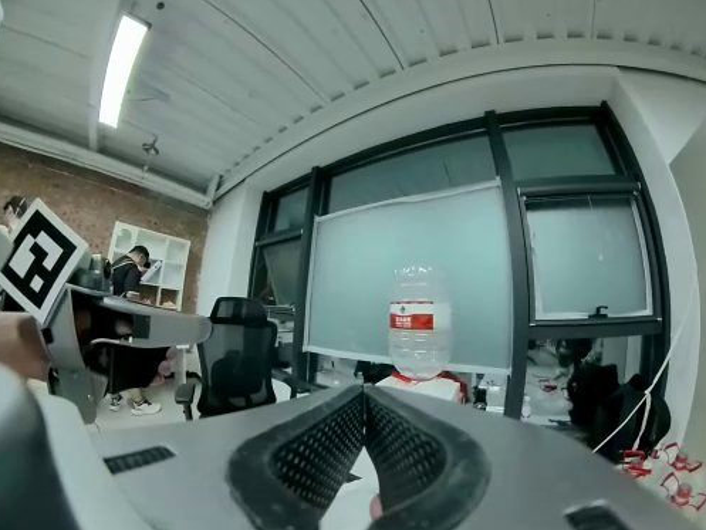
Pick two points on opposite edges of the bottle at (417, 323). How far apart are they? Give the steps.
Physical size ~ 21.7 cm
Opposite edges: (389, 323), (451, 323)
Size in pixels = 451 - 389 = 62 px
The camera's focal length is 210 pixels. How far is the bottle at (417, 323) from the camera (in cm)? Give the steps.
Distance = focal length * physical size / size in pixels = 210 * 21.7 / 62 = 73.5 cm
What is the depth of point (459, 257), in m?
1.276
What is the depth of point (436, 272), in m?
0.742
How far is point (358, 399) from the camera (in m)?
0.096
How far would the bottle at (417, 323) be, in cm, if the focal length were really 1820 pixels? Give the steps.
Distance = focal length * physical size / size in pixels = 1820 * 21.7 / 62 = 637.0 cm
